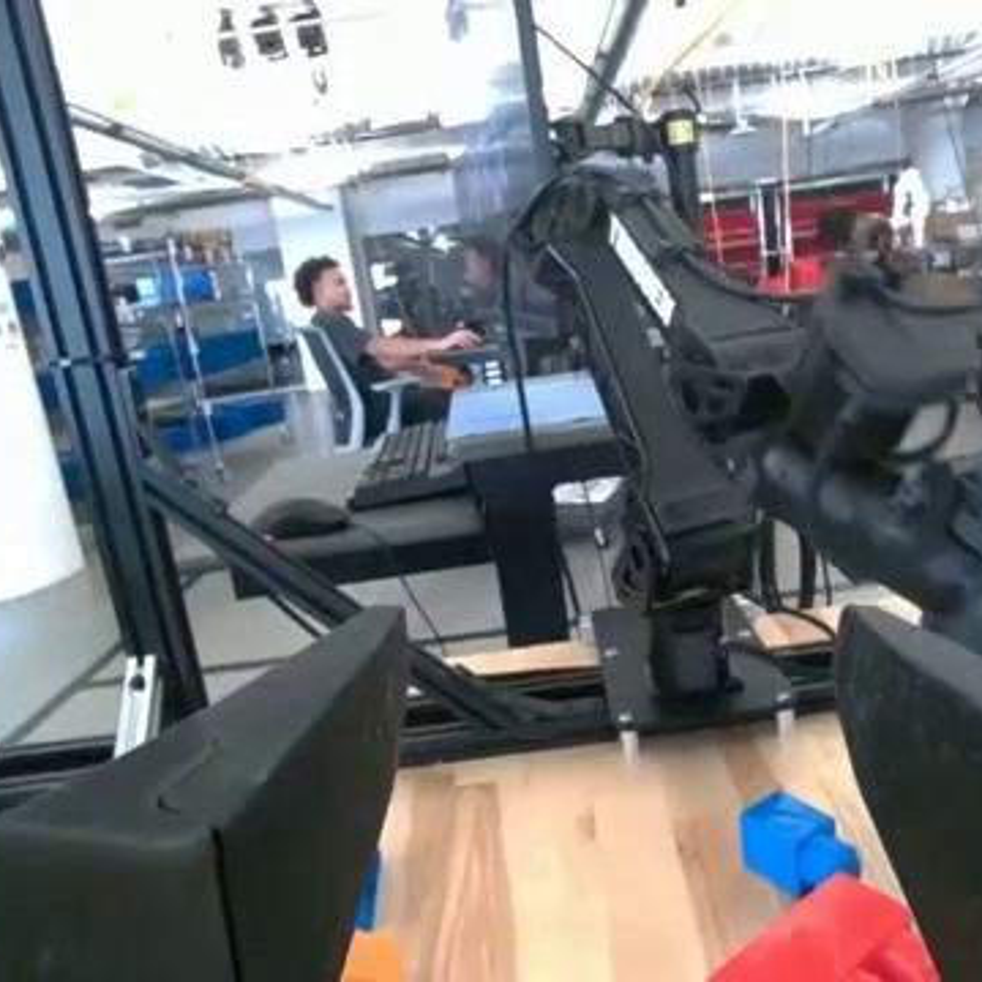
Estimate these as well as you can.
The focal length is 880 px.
Gripper fingertips to the blue block near (792, 849), straight line: at most 200 millimeters? Write 1 for yes and 0 for no. -> 0
The camera is staying still. Which way should the red block near (841, 939) move so it's centred from side to side in the photo? -> Left.
